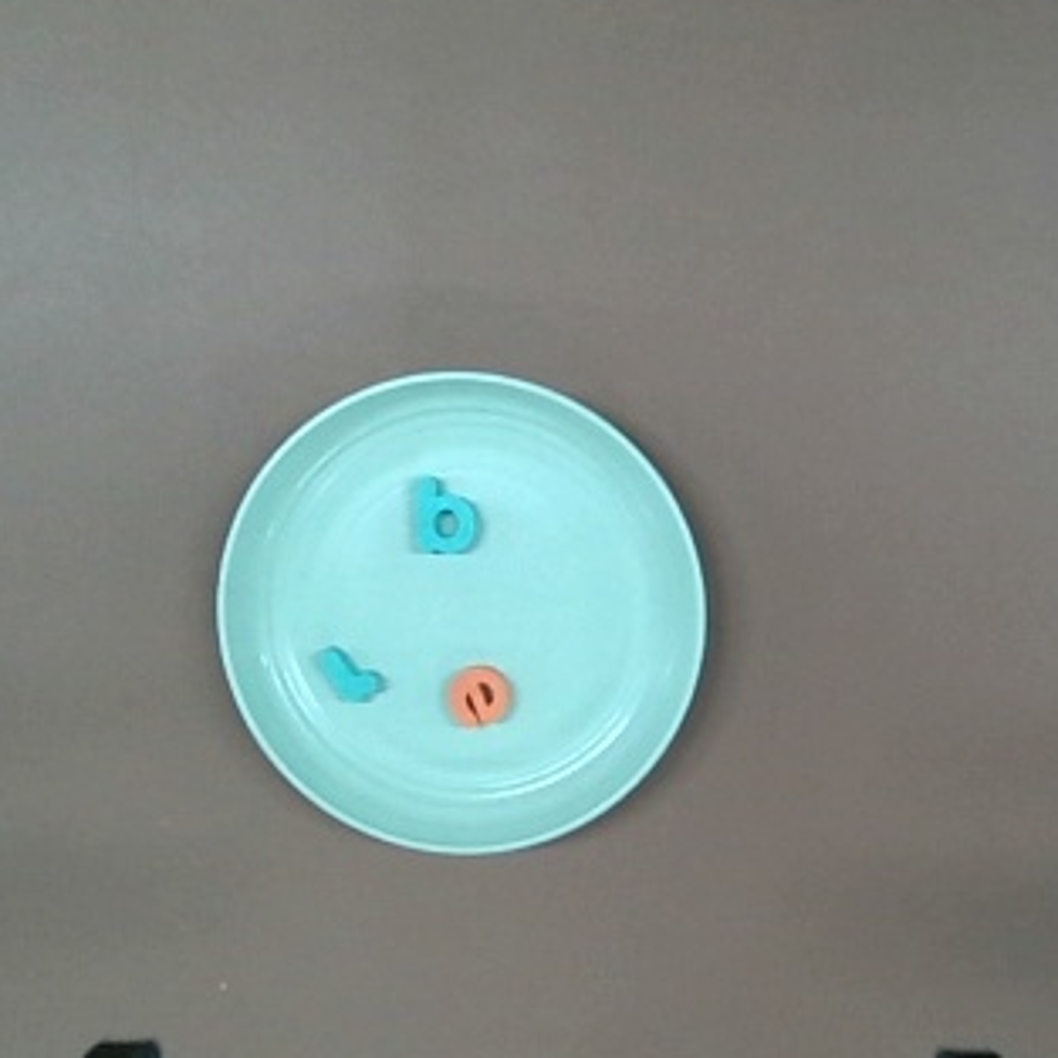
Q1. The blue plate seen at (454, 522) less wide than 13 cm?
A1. no

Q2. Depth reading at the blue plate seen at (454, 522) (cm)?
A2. 54.4 cm

